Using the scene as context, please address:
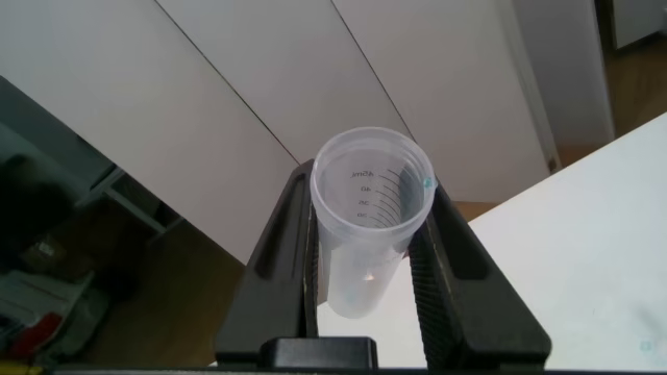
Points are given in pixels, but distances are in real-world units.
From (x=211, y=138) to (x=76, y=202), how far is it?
2.752m

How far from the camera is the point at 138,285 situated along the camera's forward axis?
277.3 cm

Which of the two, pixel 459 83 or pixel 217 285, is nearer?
pixel 459 83

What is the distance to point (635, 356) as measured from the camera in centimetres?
25.7

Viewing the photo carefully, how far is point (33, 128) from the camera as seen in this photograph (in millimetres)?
2881

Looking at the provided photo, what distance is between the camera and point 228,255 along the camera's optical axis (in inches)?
89.50

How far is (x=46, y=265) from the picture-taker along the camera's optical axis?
2612 mm

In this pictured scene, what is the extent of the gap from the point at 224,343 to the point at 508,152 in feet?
3.785

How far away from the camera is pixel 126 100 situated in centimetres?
89.9

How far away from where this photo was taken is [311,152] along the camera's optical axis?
121.9 cm

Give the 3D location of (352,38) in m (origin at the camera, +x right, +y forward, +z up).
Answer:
(0.076, 1.008, 0.444)

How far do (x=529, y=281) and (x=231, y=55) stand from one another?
3.173 feet

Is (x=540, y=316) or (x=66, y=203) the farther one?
(x=66, y=203)

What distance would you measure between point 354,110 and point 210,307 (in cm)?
153.4

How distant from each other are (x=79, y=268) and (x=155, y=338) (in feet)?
3.865

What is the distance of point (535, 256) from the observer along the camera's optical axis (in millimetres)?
347

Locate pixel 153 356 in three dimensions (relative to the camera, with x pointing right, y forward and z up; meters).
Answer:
(-1.047, 2.013, -1.028)

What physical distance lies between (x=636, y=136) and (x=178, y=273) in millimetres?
2694

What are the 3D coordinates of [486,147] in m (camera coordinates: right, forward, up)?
(0.509, 1.078, 0.125)

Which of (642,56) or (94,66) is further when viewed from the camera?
(642,56)

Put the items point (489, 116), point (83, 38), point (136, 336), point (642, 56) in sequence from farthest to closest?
point (136, 336) > point (642, 56) > point (489, 116) > point (83, 38)

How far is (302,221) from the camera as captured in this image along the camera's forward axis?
94 millimetres

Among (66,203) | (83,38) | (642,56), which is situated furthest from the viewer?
(66,203)
